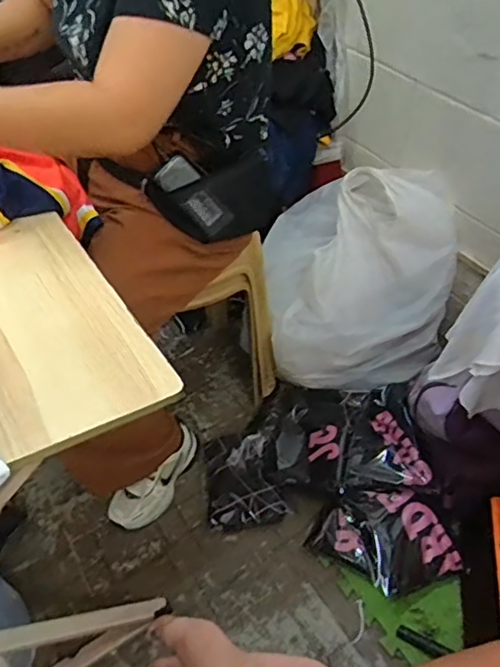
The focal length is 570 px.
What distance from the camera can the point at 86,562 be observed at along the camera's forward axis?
110.1 cm

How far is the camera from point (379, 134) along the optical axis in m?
1.382

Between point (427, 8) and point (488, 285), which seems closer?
point (488, 285)

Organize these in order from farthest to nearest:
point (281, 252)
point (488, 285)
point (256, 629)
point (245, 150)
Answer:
point (281, 252) → point (256, 629) → point (245, 150) → point (488, 285)

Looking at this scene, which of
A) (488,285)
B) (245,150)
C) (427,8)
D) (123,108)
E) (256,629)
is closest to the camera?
(123,108)

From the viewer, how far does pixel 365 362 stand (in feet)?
4.075

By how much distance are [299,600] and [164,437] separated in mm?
403

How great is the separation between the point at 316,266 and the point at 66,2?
26.58 inches

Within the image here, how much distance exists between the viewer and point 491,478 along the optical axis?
1047 millimetres

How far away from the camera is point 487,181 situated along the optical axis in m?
1.152

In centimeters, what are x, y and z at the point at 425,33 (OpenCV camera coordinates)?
(36.2, -61.8, 117.6)

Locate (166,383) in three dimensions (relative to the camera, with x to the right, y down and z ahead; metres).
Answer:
(-0.085, 0.051, 0.580)

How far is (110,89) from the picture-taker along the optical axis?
0.655 meters

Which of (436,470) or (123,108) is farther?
(436,470)

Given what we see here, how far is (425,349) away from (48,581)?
0.920 m

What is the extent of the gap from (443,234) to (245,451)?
2.124 ft

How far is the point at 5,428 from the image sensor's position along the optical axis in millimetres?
524

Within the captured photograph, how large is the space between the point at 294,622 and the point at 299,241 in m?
0.870

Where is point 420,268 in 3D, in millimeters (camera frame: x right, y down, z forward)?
(385, -146, 1287)

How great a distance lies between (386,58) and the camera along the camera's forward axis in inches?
52.64

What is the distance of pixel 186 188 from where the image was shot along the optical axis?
2.798ft

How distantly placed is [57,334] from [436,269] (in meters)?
0.924
